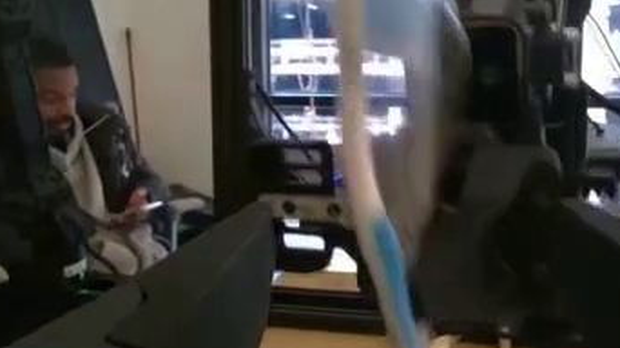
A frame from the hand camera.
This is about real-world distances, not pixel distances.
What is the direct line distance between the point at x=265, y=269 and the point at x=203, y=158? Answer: 376 centimeters
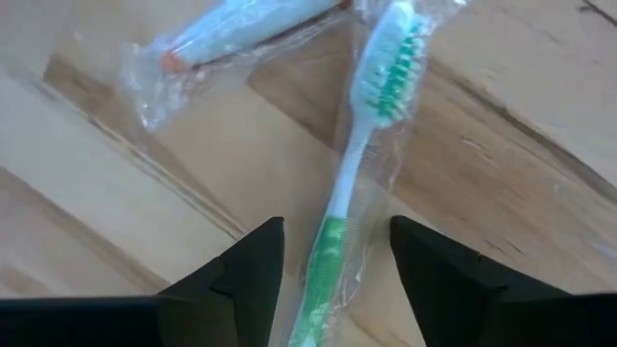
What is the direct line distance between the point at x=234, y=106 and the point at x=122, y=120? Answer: 3 centimeters
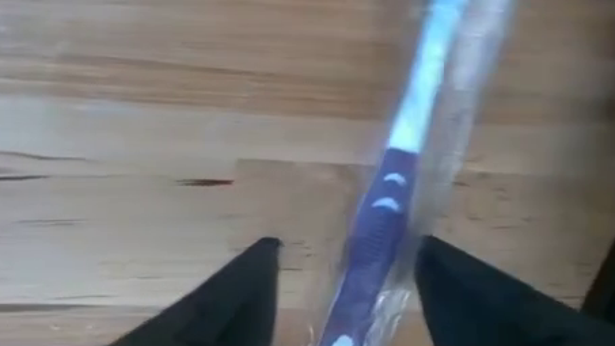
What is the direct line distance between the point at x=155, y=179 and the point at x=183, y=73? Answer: 2 centimeters
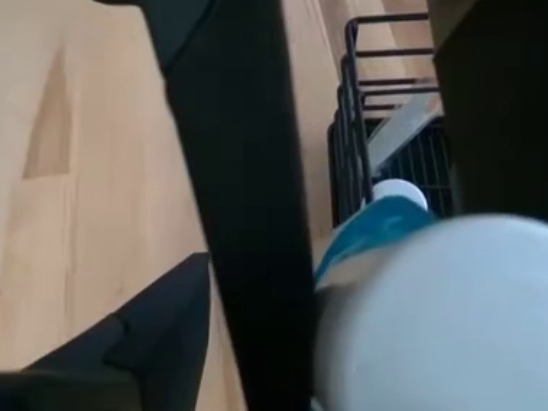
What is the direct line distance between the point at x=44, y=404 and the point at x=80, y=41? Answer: 35 centimeters
